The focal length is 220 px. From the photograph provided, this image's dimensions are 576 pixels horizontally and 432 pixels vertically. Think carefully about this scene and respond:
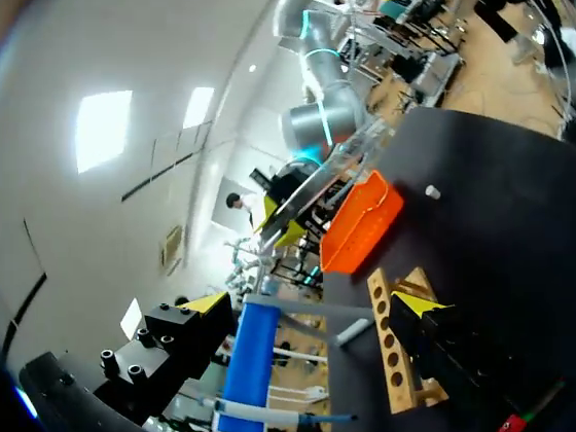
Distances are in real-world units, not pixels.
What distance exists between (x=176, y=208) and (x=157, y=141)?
1.729 meters

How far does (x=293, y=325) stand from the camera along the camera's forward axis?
447mm

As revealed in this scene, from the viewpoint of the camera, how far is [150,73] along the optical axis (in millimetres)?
1458

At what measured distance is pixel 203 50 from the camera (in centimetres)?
201.0

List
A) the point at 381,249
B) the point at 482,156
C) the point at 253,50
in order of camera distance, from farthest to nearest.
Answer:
1. the point at 253,50
2. the point at 381,249
3. the point at 482,156

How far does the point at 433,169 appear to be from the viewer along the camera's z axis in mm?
402

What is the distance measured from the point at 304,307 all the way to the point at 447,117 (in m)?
0.551

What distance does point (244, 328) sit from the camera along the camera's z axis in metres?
0.354

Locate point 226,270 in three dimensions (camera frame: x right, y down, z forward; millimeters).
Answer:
(-1651, 1434, 5574)

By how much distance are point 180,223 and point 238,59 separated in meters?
3.373

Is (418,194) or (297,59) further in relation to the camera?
(297,59)

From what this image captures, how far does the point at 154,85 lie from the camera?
163.8 centimetres

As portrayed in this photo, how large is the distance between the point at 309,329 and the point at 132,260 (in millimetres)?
3177

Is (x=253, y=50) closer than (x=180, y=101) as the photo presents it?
No

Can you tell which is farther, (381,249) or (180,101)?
(180,101)

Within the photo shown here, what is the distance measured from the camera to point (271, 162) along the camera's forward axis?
5.348 meters

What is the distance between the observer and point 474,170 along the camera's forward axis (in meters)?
0.276

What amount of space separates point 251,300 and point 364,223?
30.7 centimetres

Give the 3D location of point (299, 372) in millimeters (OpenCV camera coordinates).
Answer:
(100, 1985, 2248)

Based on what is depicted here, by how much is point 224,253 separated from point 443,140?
20.198 feet

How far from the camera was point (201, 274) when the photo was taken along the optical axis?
5187 mm

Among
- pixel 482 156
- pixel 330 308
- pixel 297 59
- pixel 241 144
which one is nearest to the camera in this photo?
pixel 482 156

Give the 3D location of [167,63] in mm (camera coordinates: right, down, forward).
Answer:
(-1298, -1555, 1585)
